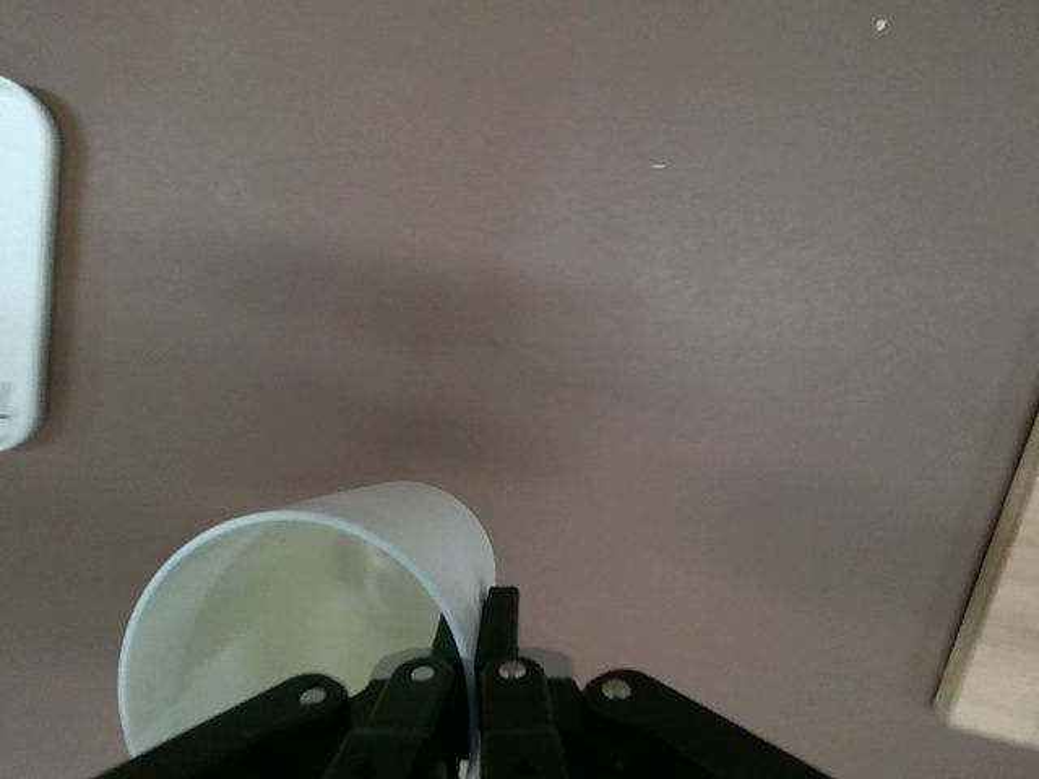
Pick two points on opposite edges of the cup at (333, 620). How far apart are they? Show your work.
Real size ≈ 7.6 cm
Endpoints: (131, 615), (477, 624)
Size in pixels = √((477 − 131)² + (624 − 615)²) = 346 px
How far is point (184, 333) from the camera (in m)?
0.372
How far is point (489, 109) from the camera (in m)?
0.337
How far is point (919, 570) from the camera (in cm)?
35.6
